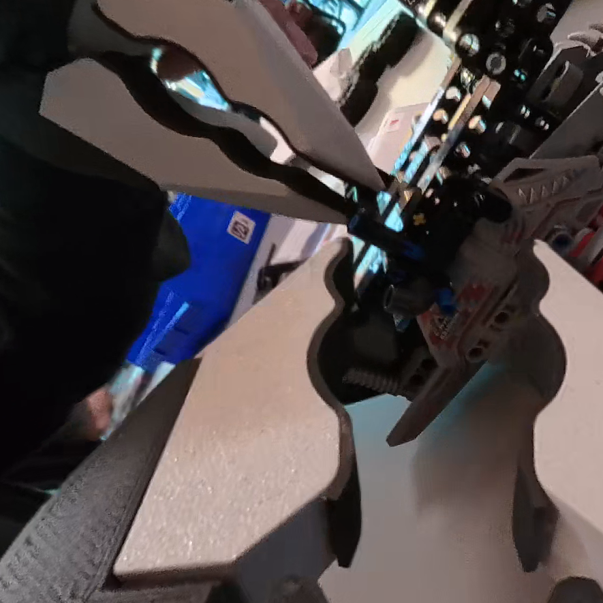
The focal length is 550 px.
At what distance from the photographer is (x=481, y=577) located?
6.51 inches

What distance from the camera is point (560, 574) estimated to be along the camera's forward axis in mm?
69

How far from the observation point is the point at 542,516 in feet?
0.215

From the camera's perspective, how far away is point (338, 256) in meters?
0.123

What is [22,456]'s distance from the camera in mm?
448

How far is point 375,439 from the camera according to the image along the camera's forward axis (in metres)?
0.265

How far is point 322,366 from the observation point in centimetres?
9.8

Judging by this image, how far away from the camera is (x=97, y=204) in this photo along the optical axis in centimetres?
33.4
